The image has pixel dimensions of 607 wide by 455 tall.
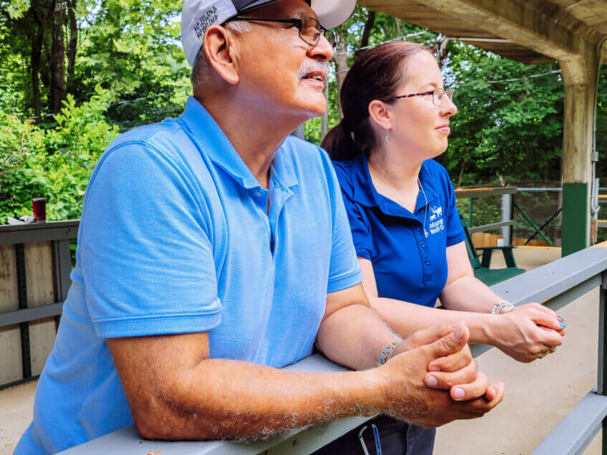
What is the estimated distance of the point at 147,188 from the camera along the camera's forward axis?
783 mm

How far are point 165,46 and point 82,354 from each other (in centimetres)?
974

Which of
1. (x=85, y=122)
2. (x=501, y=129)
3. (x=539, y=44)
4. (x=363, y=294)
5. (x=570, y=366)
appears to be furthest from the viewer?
(x=501, y=129)

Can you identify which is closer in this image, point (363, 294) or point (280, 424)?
point (280, 424)

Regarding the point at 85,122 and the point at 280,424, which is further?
the point at 85,122

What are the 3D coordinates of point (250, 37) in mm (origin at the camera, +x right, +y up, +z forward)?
(-94, 336, 985)

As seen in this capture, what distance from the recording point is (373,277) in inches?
58.5

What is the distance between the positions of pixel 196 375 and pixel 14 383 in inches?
147

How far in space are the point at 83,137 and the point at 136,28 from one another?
2870 millimetres

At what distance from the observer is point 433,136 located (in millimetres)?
1626

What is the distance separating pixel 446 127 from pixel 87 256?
1.19m

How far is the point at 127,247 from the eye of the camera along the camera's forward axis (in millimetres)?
756

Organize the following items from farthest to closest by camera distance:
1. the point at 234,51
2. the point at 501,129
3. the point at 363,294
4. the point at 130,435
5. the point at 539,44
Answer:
the point at 501,129 → the point at 539,44 → the point at 363,294 → the point at 234,51 → the point at 130,435

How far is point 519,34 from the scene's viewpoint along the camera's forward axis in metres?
5.16

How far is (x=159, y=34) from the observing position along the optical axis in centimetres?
925

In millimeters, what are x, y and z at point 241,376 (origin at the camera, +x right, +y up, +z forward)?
(-84, -203, 759)

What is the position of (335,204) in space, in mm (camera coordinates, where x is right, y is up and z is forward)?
(67, 49, 1173)

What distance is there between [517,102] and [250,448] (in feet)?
64.9

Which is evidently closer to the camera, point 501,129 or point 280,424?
point 280,424

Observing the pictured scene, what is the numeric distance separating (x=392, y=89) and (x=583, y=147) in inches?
251

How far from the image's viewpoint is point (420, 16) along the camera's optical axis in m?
4.58

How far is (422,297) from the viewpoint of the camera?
160 centimetres

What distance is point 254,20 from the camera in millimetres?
985
